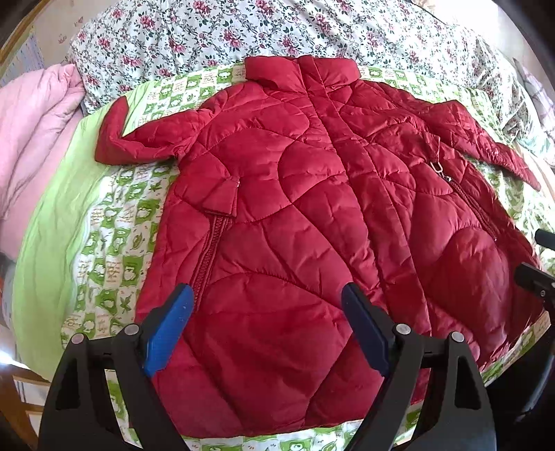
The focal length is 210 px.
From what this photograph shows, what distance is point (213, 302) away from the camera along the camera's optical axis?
183mm

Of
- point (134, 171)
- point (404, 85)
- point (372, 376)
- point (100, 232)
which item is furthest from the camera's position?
point (404, 85)

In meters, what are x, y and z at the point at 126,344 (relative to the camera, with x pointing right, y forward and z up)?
(-0.053, 0.058, -0.044)

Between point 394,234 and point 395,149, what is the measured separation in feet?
0.530

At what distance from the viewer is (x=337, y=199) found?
0.232 meters

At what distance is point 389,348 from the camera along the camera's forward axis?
6.0 cm

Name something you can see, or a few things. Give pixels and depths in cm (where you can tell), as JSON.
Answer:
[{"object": "pink blanket", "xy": [31, 139]}, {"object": "red quilted jacket", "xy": [312, 226], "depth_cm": 21.8}, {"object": "green-and-white patterned sheet", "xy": [114, 243], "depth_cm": 26.3}]

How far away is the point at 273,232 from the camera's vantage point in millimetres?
218

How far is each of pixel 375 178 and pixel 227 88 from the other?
361mm

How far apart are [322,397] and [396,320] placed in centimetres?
9.7

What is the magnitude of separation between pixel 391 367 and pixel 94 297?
0.328m

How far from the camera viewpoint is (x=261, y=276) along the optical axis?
7.80 inches

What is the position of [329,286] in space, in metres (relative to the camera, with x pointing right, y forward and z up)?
(0.057, 0.188, -0.055)

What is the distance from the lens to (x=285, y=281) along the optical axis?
19.4 centimetres

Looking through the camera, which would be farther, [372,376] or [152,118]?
[152,118]

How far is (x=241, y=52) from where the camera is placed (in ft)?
1.342

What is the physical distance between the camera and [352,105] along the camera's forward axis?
0.352 m

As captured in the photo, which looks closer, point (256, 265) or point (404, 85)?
point (256, 265)
